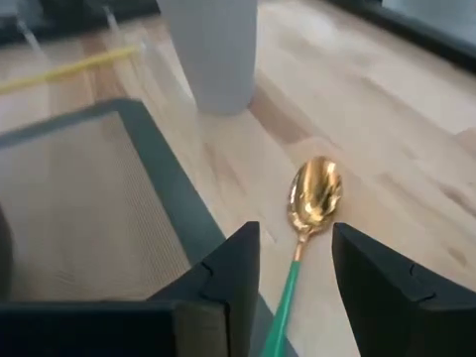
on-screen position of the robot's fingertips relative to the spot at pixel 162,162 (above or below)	below
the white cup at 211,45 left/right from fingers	left by 2 inches
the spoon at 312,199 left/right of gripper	right
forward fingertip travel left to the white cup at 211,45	6 inches
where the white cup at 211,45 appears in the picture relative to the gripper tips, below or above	above
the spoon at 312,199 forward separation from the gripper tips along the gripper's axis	4 inches
